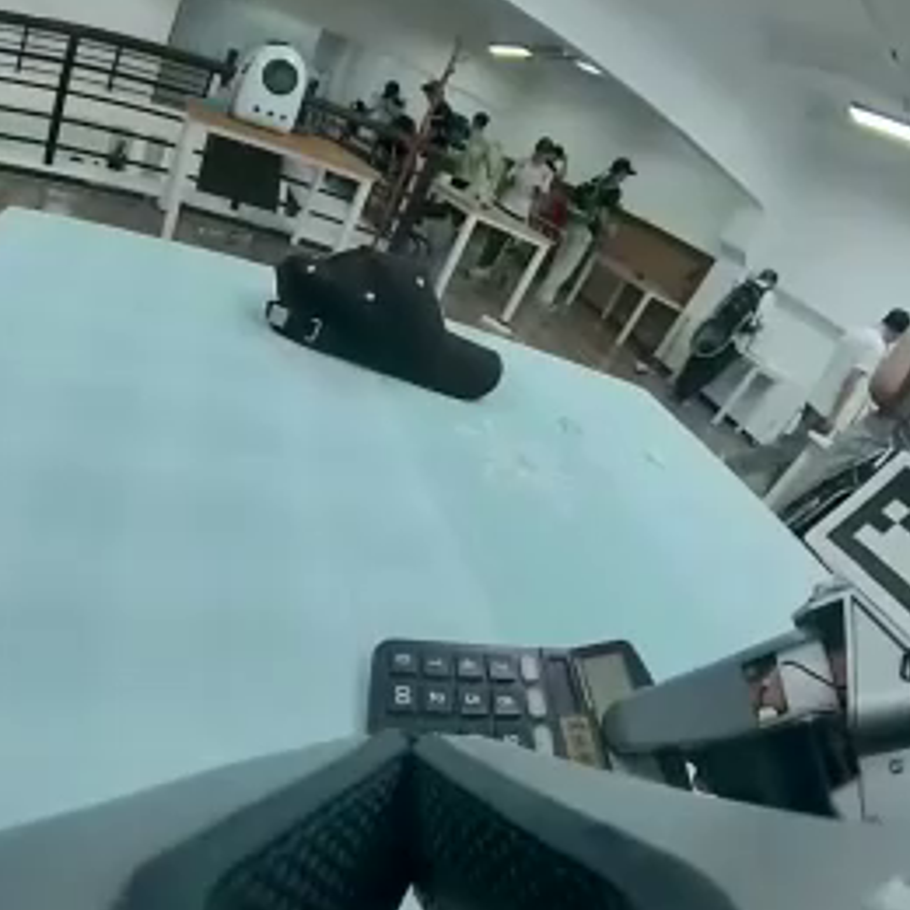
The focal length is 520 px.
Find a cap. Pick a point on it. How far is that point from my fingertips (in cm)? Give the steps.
Where the fingertips would meet: at (451, 722), depth ≈ 11.0 cm
Cap: at (386, 327), depth ≈ 54.4 cm
Forward = object depth − fingertip depth = 54.4 − 11.0 = 43.4 cm
Right of the fingertips ≈ -3.9 cm
Down from the fingertips ≈ -21.6 cm
Total distance = √(forward² + right² + down²) = √(43.4² + (-3.9)² + (-21.6)²) = 48.6 cm
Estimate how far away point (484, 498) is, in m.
0.461
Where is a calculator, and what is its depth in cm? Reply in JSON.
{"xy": [488, 687], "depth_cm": 26.6}
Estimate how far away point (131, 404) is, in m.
0.359
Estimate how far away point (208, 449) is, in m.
0.360
